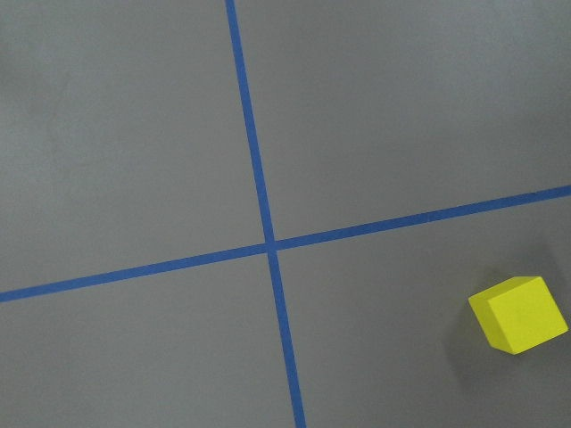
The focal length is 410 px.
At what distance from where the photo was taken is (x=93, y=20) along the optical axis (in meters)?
0.459

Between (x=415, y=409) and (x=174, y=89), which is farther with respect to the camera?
(x=174, y=89)

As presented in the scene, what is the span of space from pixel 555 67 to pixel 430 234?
22.0 centimetres

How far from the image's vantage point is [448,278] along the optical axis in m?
0.400

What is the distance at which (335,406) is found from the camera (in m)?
0.392

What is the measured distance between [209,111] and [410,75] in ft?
0.706

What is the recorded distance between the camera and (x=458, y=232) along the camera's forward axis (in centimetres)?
40.5

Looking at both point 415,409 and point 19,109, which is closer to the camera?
point 415,409

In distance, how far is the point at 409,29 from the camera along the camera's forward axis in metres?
0.439

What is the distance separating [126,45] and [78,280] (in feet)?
0.847

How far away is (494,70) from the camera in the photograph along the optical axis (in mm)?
428

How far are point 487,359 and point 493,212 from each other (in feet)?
0.457

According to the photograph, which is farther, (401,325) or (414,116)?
(414,116)

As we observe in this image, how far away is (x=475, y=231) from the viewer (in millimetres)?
403

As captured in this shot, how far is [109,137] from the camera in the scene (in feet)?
1.454

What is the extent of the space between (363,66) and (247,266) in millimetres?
242

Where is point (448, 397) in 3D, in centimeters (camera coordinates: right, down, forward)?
(15.3, 17.0, 38.7)

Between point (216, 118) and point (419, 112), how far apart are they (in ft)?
0.695

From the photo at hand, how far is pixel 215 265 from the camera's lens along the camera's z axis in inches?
16.36

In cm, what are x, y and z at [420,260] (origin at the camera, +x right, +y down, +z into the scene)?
(13.2, 4.4, 40.5)

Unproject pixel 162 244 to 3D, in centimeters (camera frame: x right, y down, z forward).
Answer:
(-12.5, 3.0, 42.4)
